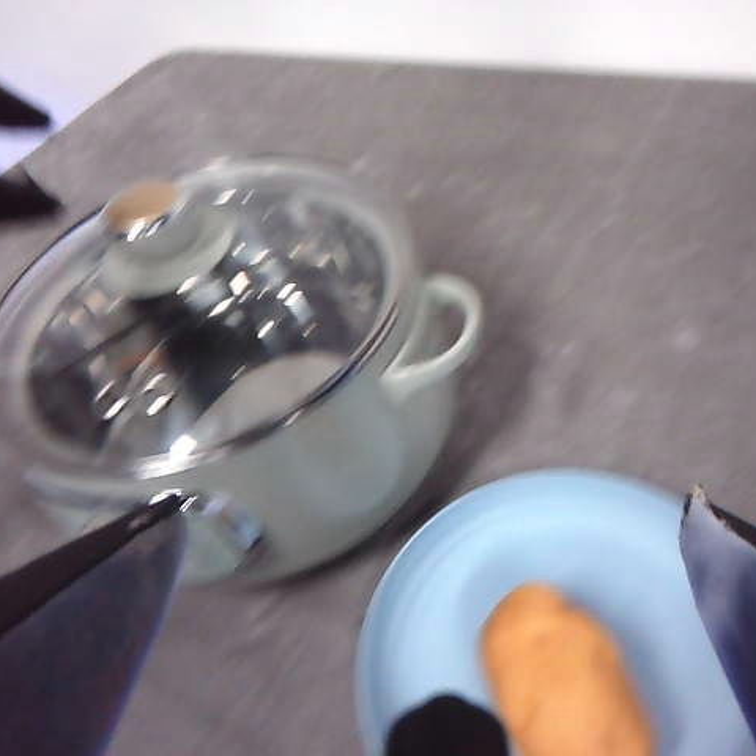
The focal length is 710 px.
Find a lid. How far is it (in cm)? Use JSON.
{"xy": [88, 355], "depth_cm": 43.5}
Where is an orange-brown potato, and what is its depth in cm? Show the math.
Location: (566, 693)
Edge pixels: (499, 707), (620, 656)
Size in pixels = √((620 - 499)² + (707 - 656)²) = 131 px
Actual size ≈ 5.6 cm
Distance = focal length × actual size / size in pixels = 710 × 5.6 / 131 = 30.4 cm
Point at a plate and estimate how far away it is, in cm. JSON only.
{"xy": [589, 534], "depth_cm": 39.3}
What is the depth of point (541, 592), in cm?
32.8
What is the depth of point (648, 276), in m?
0.523
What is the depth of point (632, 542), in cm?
38.5
